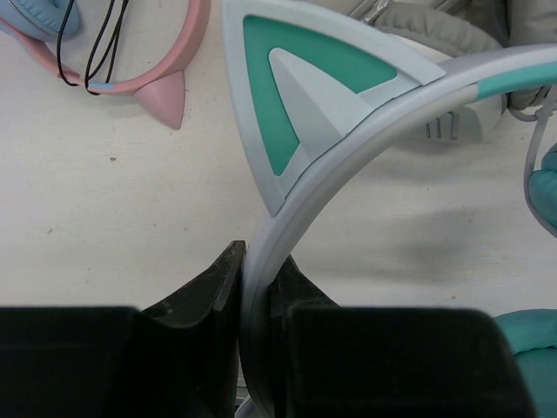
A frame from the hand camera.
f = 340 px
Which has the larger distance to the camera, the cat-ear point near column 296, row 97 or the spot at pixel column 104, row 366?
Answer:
The cat-ear point near column 296, row 97.
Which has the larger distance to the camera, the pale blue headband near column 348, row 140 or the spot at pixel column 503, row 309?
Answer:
The spot at pixel column 503, row 309.
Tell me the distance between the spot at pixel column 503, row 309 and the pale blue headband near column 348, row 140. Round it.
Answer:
28 cm.
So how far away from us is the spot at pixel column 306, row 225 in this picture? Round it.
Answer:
9 cm.
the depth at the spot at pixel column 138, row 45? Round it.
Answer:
32 cm.
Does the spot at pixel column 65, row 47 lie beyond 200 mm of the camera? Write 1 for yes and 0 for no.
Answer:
1
